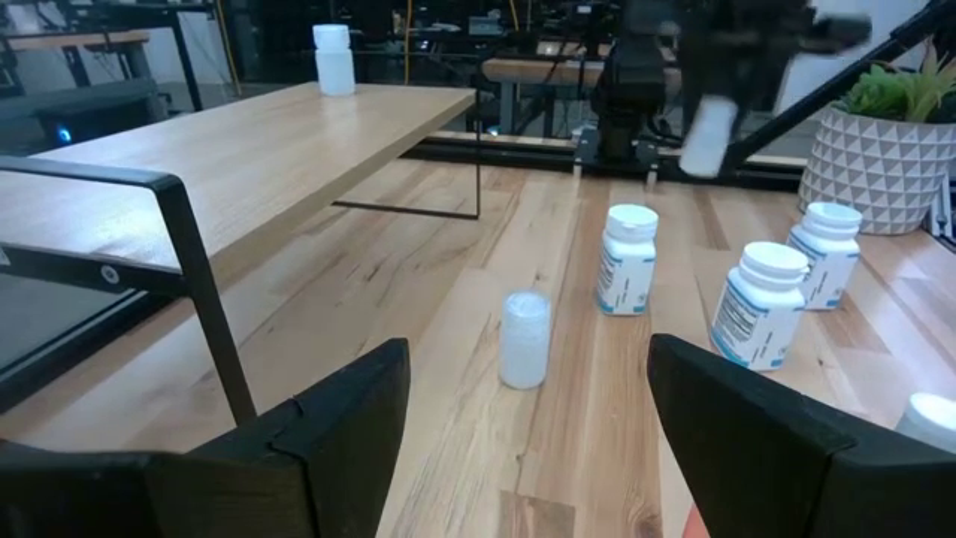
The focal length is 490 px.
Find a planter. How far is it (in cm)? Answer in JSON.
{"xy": [877, 163], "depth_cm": 52.0}
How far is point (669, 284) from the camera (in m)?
0.456
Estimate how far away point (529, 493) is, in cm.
26.1
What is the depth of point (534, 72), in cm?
202.6
